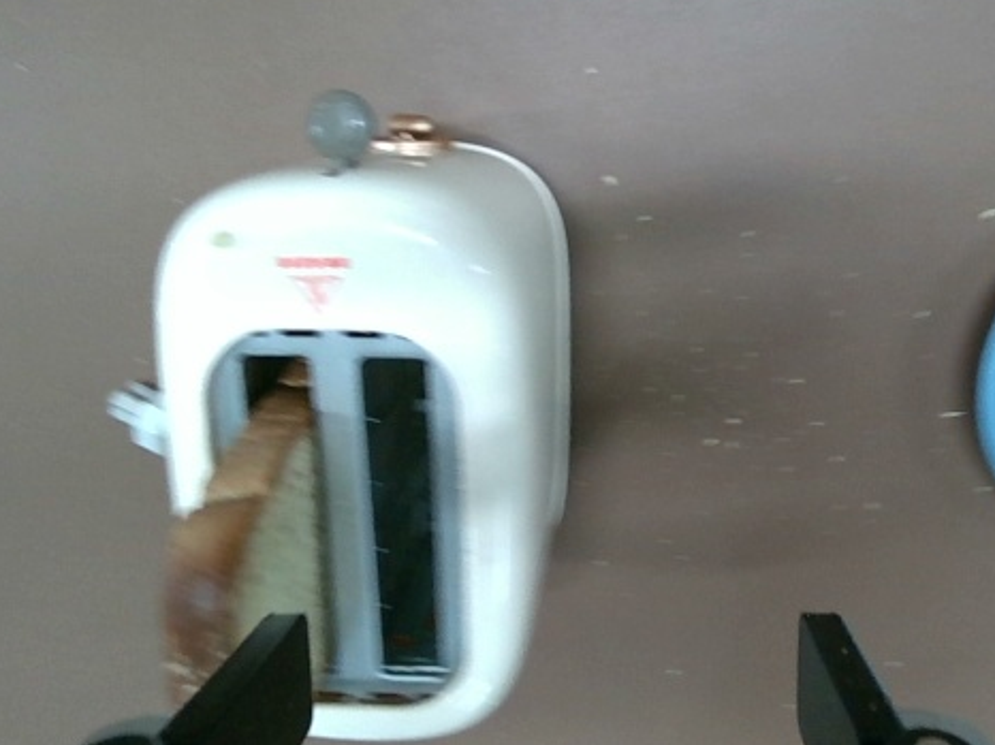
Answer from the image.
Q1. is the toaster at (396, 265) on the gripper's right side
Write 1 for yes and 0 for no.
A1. 0

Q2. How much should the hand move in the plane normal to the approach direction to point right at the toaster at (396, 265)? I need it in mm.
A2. left 60; up 70

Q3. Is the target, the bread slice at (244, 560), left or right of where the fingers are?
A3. left

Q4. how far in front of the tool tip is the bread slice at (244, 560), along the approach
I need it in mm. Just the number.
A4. 77

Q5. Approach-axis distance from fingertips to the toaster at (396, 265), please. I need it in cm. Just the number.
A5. 11.4

